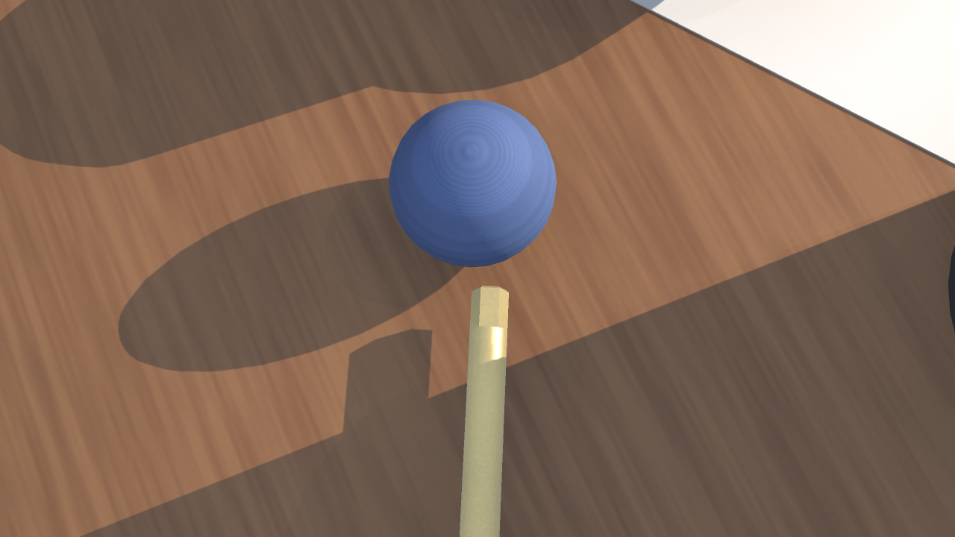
Between the spot at column 460, row 167 and the spot at column 173, row 117, the lens is nearest to the spot at column 460, row 167.
The spot at column 300, row 370 has a depth from the camera of 0.246 m.
The camera depth at the ball at column 472, row 183 is 0.218 m.
The camera depth at the spot at column 503, row 292 is 0.236 m.
